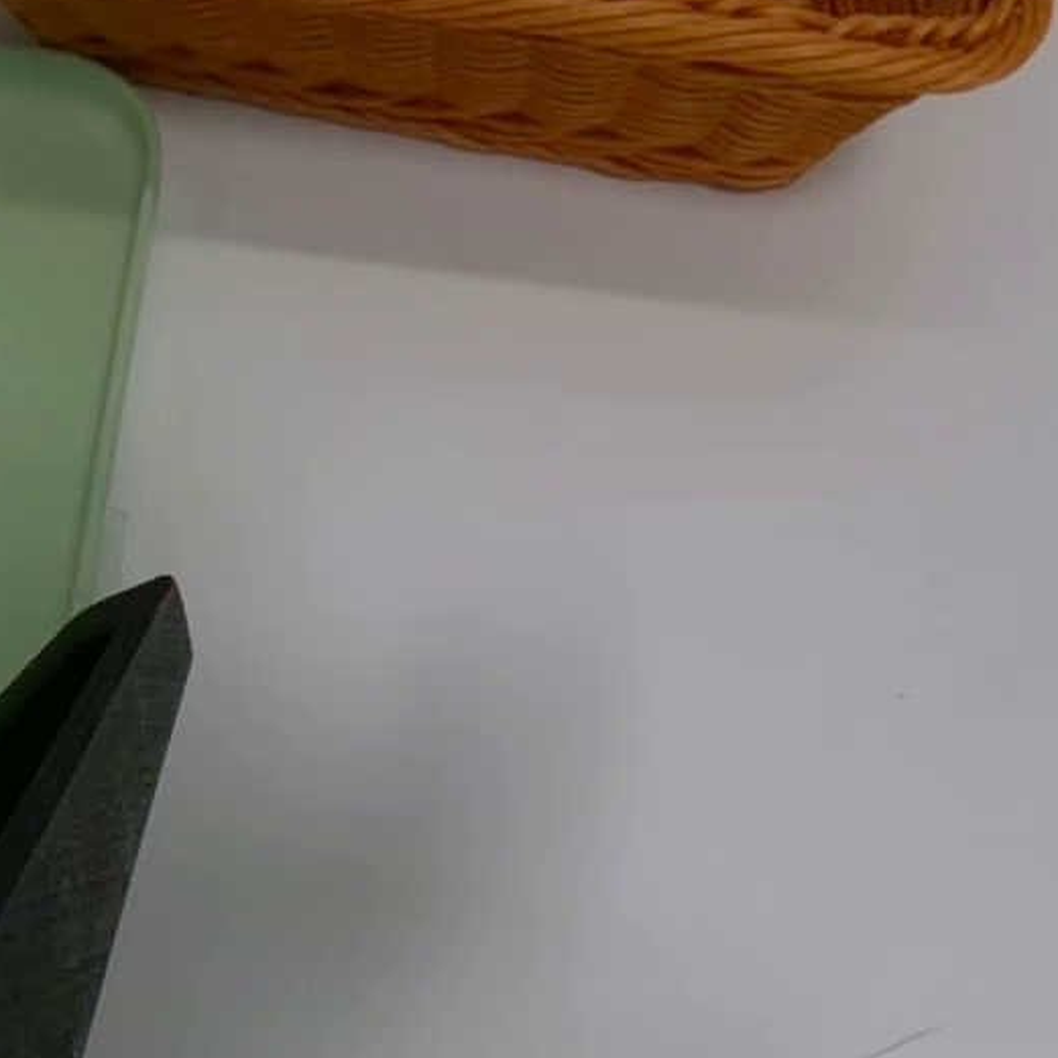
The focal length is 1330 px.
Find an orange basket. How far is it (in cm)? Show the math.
Pixel: (521, 51)
Opposite edges: (104, 64), (1024, 64)
Apparent size = 1024 - 104 = 920 px
True size ≈ 24.2 cm
Depth = focal length · true size / apparent size = 1330 · 24.2 / 920 = 35.0 cm
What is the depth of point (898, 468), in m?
0.364
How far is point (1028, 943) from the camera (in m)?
0.323
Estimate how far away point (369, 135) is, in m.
0.379
